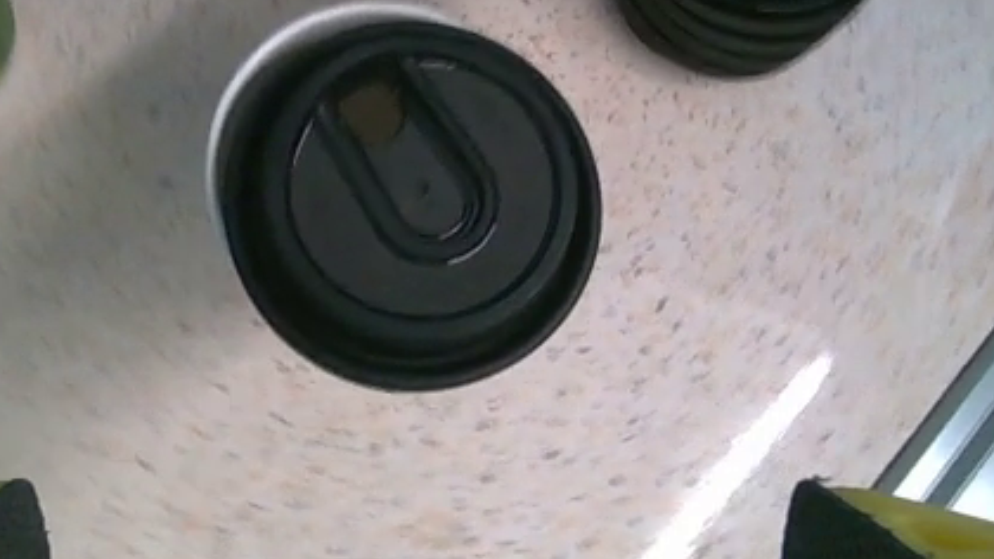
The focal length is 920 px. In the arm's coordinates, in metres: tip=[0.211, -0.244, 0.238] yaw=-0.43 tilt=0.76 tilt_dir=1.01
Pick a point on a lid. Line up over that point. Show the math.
Lid: pixel (405, 202)
Going straight down, the gripper lands at: (329, 479)
Offset right in the picture: about 0.010 m
Offset up in the picture: about 0.062 m
Picture right, in the arm's axes = (cos(yaw), sin(yaw)) = (cos(-0.43), sin(-0.43)) = (0.909, -0.417)
Picture up, in the arm's axes = (-sin(yaw), cos(yaw)) = (0.417, 0.909)
Move = offset right * picture right + offset up * picture up = 0.010 * (0.909, -0.417) + 0.062 * (0.417, 0.909) = (0.035, 0.052) m
Goal = tip + move = (0.211, -0.244) + (0.035, 0.052) = (0.246, -0.192) m
Length of the move = sqrt(0.035^2 + 0.052^2) = 0.063 m
Lined up to begin with (within 0.02 m)? 0.063 >= 0.02, so no
